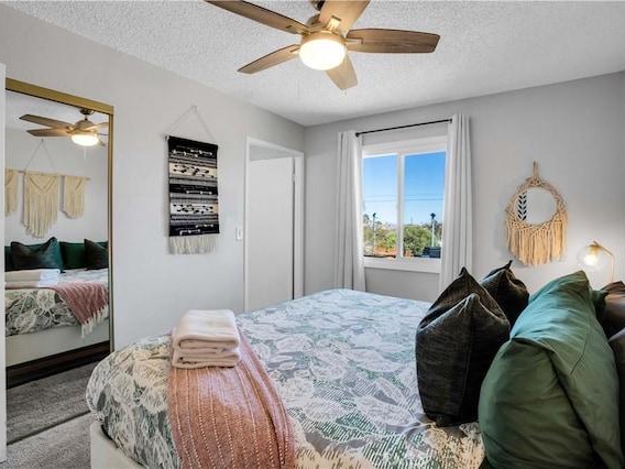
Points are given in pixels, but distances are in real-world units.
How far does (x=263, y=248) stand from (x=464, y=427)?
3541 mm

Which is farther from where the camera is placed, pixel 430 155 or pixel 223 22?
pixel 430 155

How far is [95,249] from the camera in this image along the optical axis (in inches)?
99.5

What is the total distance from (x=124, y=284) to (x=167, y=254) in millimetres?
408

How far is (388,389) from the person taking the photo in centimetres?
129

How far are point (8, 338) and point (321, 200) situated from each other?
10.1 feet

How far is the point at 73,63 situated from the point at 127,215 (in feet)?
3.45

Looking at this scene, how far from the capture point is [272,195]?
4.42 m

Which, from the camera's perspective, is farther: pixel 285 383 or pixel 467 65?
pixel 467 65

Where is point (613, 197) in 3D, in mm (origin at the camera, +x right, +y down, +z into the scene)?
(2409, -295, 2773)

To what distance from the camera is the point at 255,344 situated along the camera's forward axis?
5.71 ft

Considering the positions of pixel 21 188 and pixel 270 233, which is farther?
pixel 270 233

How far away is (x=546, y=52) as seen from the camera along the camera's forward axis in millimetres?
2451

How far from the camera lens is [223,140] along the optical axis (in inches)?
134

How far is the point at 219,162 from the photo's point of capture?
339 centimetres

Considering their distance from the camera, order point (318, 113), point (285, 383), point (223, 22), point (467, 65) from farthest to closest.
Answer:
point (318, 113), point (467, 65), point (223, 22), point (285, 383)

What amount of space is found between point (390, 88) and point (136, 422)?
3.03 metres

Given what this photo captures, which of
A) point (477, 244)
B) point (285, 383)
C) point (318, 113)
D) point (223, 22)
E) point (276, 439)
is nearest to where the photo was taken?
point (276, 439)

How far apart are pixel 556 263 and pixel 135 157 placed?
11.6 ft

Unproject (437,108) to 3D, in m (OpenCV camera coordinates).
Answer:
(1.26, -1.27, 3.54)

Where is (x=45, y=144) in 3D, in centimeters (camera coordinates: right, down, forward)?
(-171, -57, 231)

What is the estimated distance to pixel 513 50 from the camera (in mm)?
2426

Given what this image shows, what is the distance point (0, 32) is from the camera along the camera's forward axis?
2.07 m
